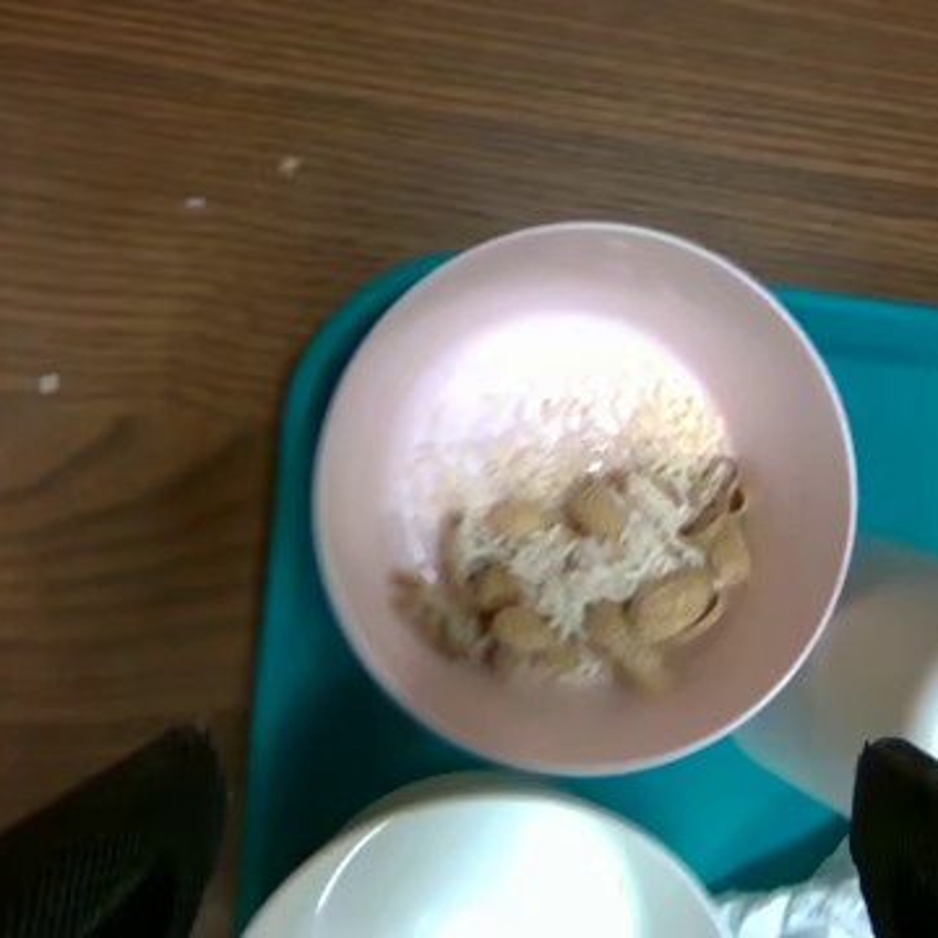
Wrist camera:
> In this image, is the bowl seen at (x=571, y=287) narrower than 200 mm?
Yep.
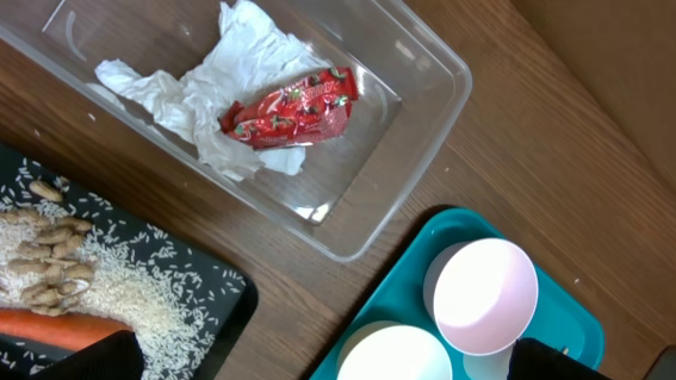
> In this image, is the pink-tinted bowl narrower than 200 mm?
Yep.
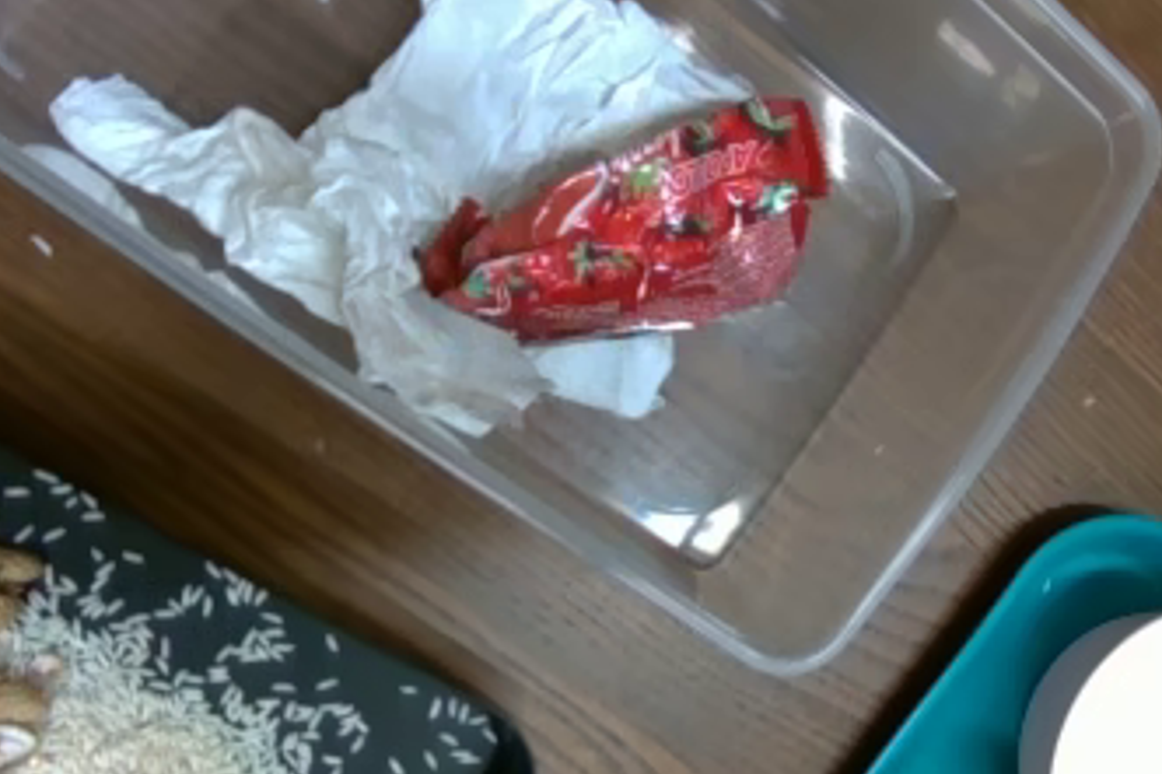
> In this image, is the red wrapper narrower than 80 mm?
Yep.
